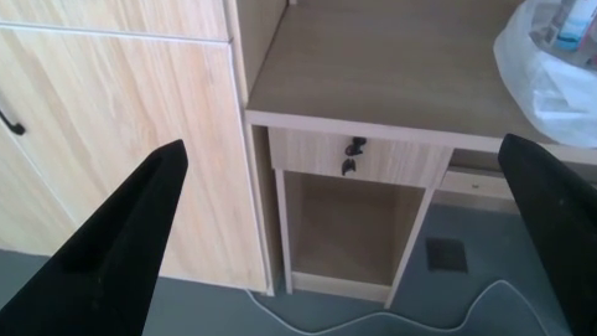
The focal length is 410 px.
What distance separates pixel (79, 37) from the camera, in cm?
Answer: 51.0 centimeters.
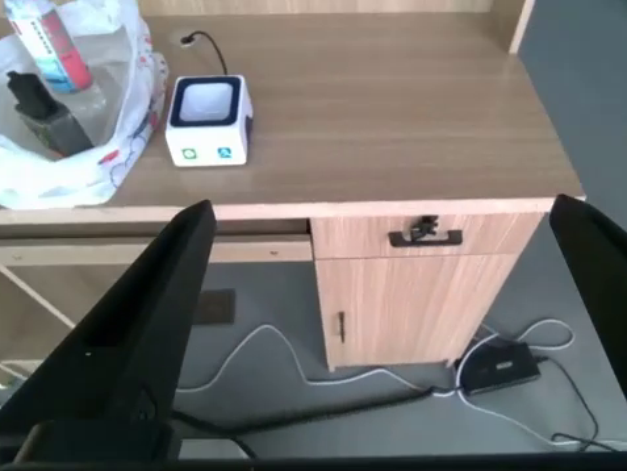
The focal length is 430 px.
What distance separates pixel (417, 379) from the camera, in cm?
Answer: 114.2 centimeters.
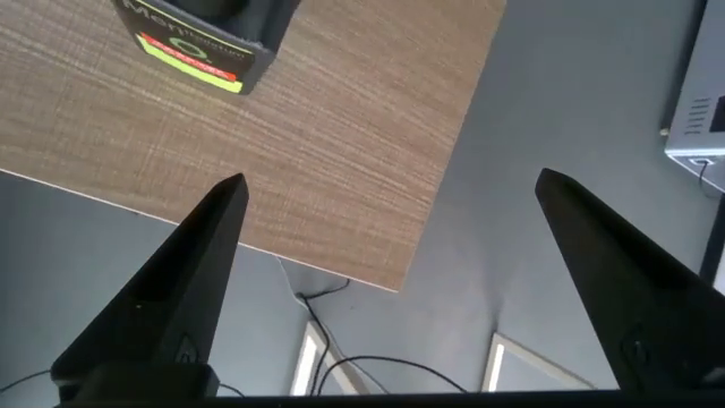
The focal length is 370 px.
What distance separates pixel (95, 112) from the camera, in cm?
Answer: 20.1 centimeters.
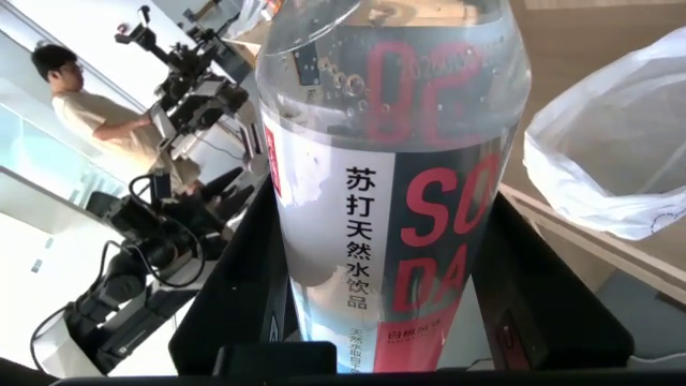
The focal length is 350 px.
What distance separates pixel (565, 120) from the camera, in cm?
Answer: 54.3 centimeters.
